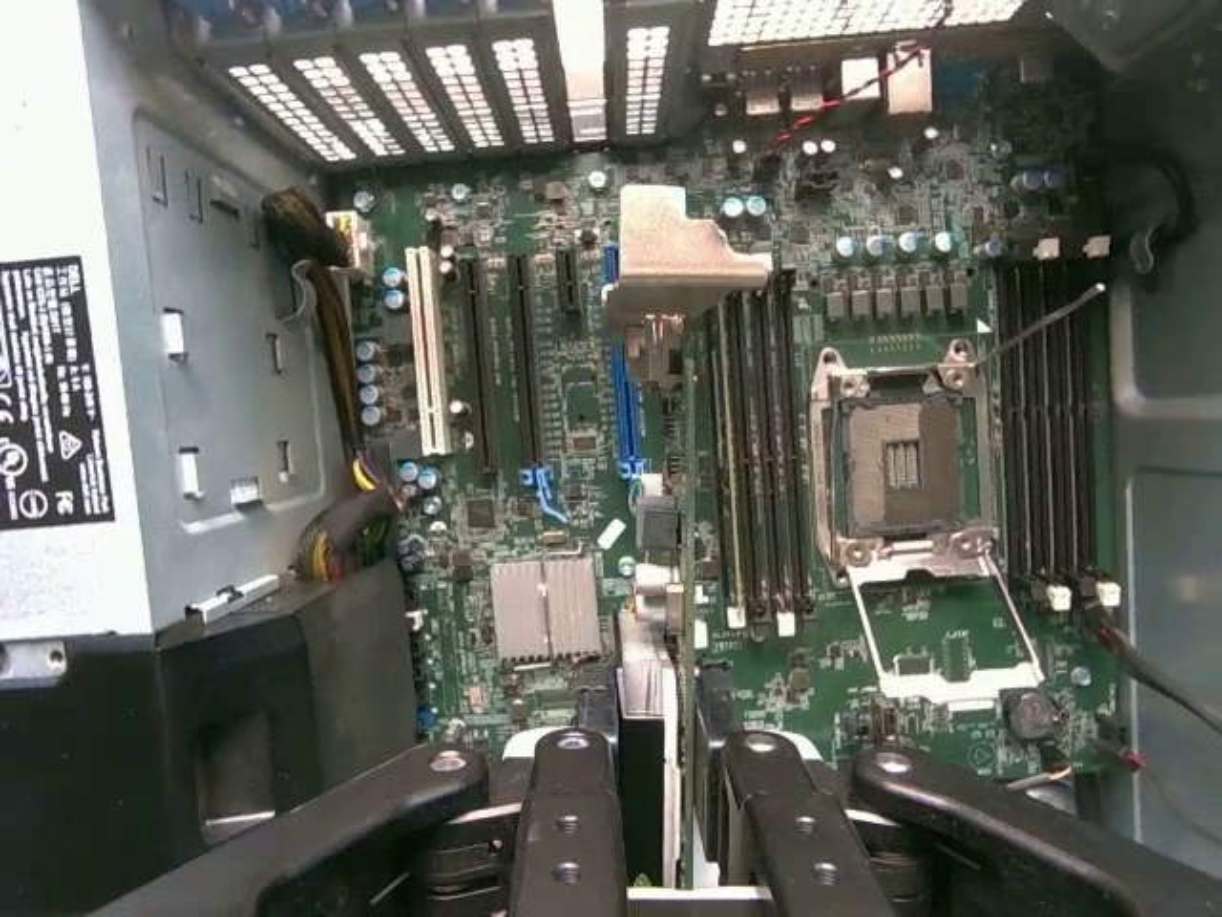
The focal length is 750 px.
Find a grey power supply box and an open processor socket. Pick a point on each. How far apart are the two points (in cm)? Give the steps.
Grey power supply box: pixel (79, 384), depth ≈ 18.1 cm
Open processor socket: pixel (898, 447), depth ≈ 32.1 cm
Difference across the image ≈ 25.3 cm
Depth difference = 32.1 − 18.1 = 14.0 cm
Distance = √(difference across the image² + depth difference²) = √(25.3² + 14.0²) = 28.9 cm
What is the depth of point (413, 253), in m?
0.307
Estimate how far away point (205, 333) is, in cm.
22.2
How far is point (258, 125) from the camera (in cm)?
26.5
